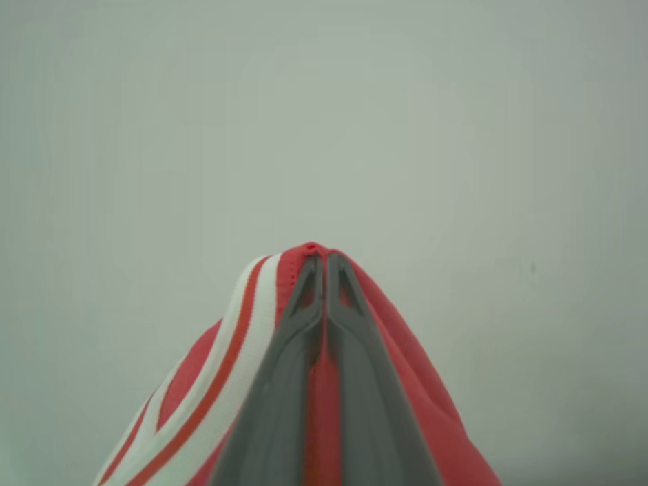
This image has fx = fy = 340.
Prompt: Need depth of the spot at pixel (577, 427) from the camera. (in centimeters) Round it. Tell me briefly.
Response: The depth of the spot at pixel (577, 427) is 45 cm.

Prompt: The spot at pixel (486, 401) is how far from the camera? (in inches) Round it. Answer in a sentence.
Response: Along the camera's viewing axis, the spot at pixel (486, 401) is 18 in out.

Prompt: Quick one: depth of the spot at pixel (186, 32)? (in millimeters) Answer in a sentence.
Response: The camera sees the spot at pixel (186, 32) at a depth of 448 mm.

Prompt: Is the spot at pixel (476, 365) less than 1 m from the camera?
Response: yep

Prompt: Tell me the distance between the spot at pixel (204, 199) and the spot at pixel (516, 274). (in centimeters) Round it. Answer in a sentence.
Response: Measured point to point, the spot at pixel (204, 199) and the spot at pixel (516, 274) are 43 cm apart.

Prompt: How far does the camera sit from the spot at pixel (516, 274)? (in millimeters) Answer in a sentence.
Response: The z-distance from the camera to the spot at pixel (516, 274) is 429 mm.

